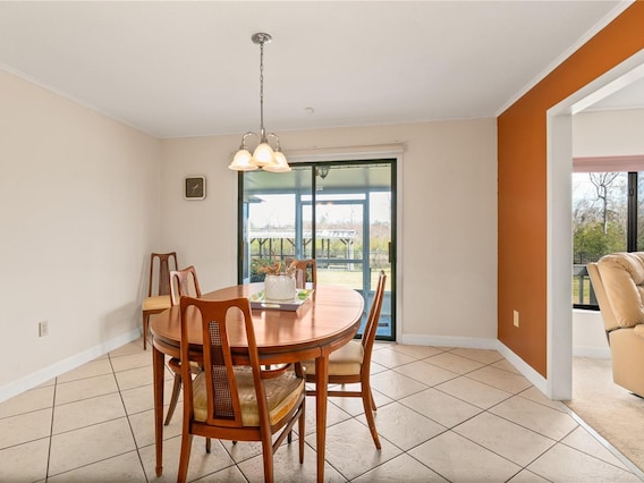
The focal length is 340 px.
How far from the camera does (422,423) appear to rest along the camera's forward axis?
2.18 meters

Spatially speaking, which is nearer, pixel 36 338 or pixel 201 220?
pixel 36 338

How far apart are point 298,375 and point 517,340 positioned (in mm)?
2277

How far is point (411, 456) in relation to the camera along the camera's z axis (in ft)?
6.10

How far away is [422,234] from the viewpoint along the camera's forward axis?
3689 mm

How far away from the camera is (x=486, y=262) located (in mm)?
3572

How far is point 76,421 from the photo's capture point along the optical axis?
2.15 metres

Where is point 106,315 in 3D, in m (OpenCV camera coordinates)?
(-2.19, 0.75, 3.40)

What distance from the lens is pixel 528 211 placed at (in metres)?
2.86

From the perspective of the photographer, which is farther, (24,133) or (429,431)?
(24,133)

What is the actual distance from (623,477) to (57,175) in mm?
4269

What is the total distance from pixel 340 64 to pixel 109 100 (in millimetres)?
2138

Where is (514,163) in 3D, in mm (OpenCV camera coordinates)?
(1738, -703, 3125)

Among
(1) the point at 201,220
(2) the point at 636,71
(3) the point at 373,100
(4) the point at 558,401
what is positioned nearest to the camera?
(2) the point at 636,71

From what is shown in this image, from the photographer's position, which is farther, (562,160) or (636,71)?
(562,160)

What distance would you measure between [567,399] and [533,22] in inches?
99.1

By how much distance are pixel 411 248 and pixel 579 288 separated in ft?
5.81

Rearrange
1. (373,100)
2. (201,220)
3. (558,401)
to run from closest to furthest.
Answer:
(558,401) < (373,100) < (201,220)

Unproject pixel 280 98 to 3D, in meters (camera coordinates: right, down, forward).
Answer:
(-0.37, -1.28, 3.02)

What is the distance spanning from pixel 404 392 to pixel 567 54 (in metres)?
2.60

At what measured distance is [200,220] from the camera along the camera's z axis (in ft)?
13.5

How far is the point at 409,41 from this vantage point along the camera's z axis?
7.06ft

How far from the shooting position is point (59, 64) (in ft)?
7.78
